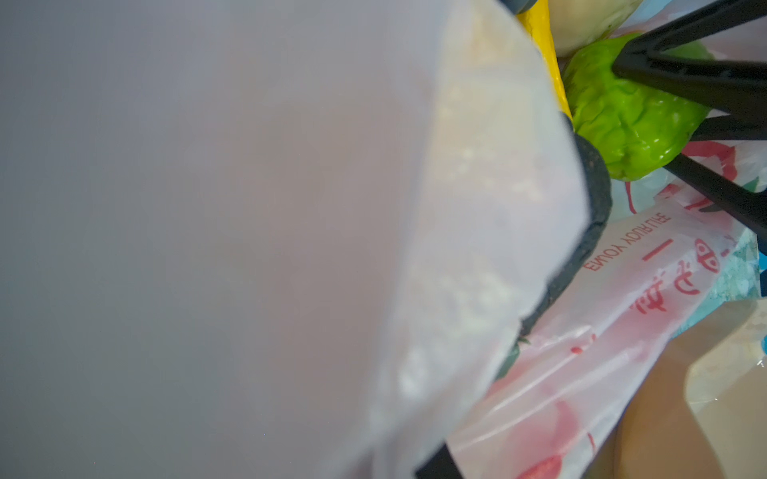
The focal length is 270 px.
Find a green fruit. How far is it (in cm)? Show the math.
Location: (637, 122)
Edge pixels: (576, 52), (674, 157)
Span in the image = √((674 - 576)² + (157 - 52)²) = 144 px
Physical span ≈ 6.8 cm
Distance from the camera = focal length · physical span / span in the image = 270 · 6.8 / 144 = 12.8 cm
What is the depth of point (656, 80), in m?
0.12
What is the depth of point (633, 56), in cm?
12.4
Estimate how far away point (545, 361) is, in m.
0.09
